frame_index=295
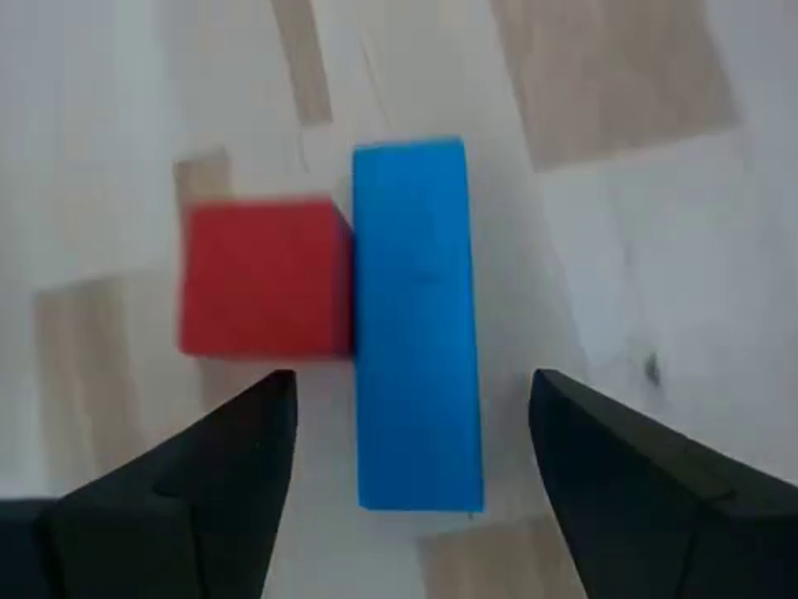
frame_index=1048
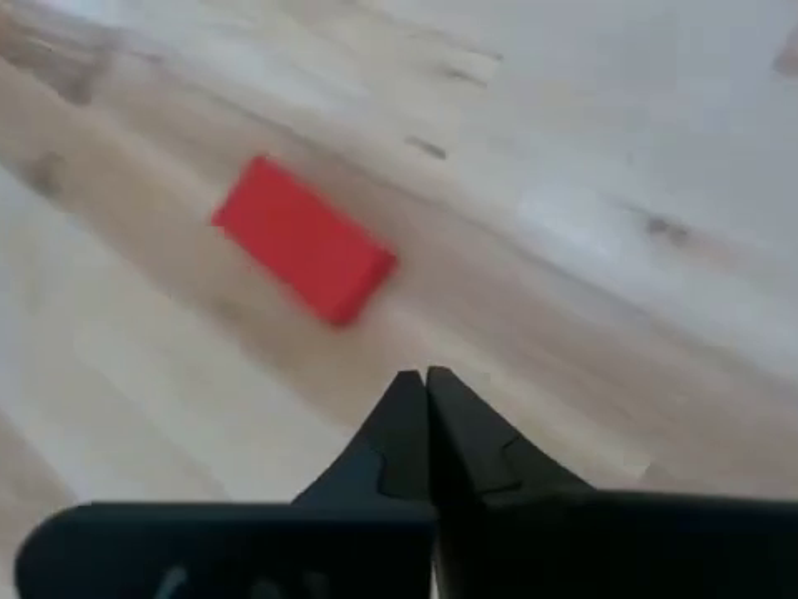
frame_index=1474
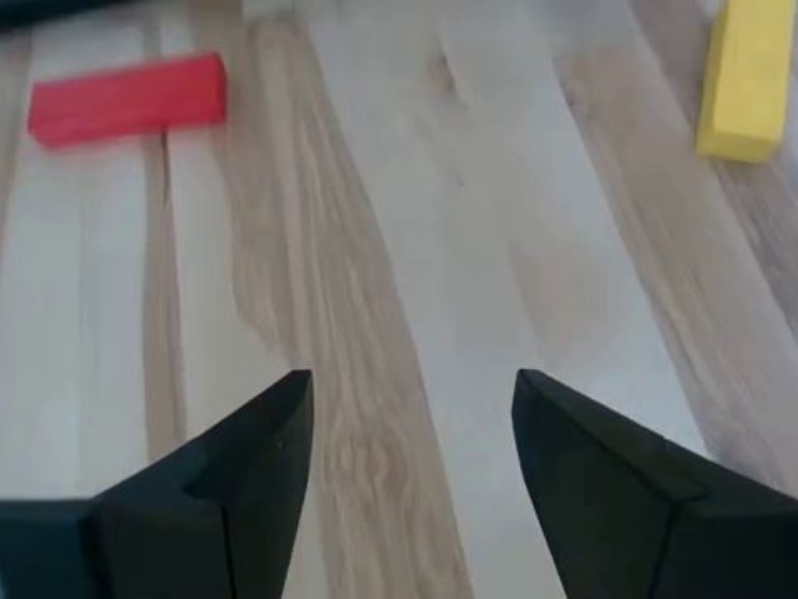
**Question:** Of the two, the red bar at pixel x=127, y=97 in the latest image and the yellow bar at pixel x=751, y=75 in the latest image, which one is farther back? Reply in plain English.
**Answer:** For the red bar at pixel x=127, y=97 in the latest image versus the yellow bar at pixel x=751, y=75 in the latest image, the deeper object is the red bar.

